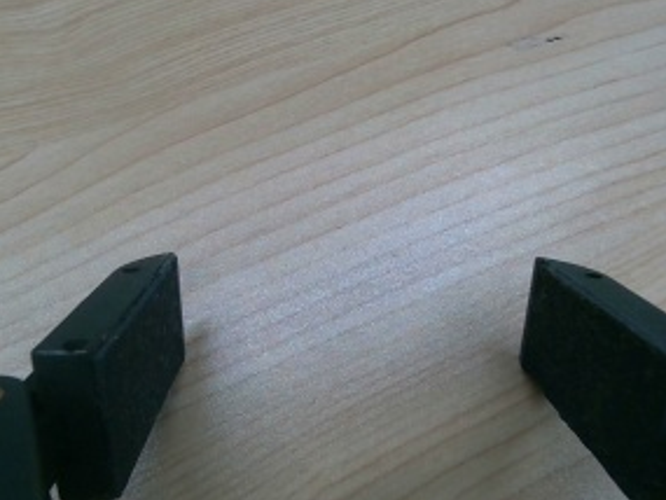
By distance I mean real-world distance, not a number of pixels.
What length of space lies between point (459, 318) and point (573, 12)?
11.7 centimetres

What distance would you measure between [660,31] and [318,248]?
134 mm

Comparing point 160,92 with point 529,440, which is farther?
point 160,92

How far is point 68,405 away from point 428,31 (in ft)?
0.483

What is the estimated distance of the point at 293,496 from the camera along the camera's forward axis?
9.7 centimetres

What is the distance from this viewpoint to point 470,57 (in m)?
0.157

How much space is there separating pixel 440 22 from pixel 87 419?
15.3 centimetres

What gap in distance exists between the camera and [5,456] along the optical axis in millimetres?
50

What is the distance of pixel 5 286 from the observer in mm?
113

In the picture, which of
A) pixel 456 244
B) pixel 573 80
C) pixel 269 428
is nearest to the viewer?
pixel 269 428

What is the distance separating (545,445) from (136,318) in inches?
3.30

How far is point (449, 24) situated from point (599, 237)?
0.082m

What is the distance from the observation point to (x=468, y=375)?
0.110 m

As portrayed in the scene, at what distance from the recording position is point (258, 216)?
4.96 inches

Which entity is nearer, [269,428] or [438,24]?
[269,428]

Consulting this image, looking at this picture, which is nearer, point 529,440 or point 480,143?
point 529,440

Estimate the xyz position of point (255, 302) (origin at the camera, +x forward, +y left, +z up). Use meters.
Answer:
(0.115, 0.018, -0.012)

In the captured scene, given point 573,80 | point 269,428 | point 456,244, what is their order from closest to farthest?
point 269,428 → point 456,244 → point 573,80

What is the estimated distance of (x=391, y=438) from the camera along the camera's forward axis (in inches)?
4.06

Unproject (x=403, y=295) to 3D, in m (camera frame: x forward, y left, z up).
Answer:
(0.118, -0.016, -0.011)

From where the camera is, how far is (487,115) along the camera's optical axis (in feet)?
0.478

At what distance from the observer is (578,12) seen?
0.169 meters

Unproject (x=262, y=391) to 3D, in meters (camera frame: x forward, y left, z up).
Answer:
(0.106, 0.015, -0.030)
